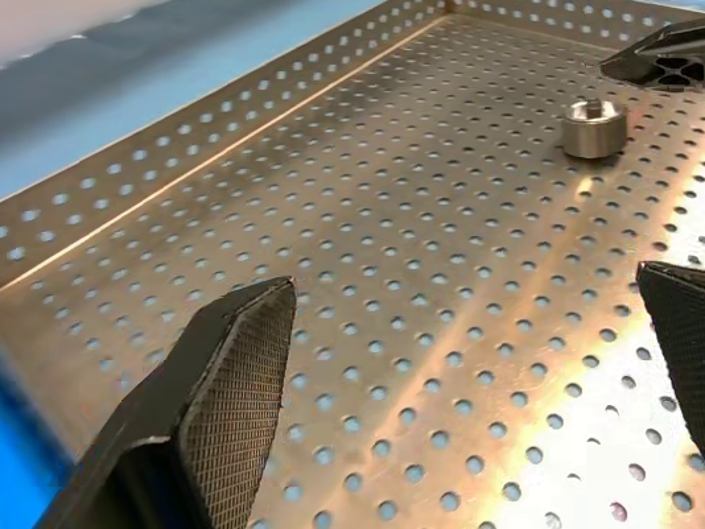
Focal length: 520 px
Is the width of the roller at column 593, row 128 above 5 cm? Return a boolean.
false
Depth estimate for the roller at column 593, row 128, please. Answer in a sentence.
The roller at column 593, row 128 has a depth from the camera of 27.6 cm.
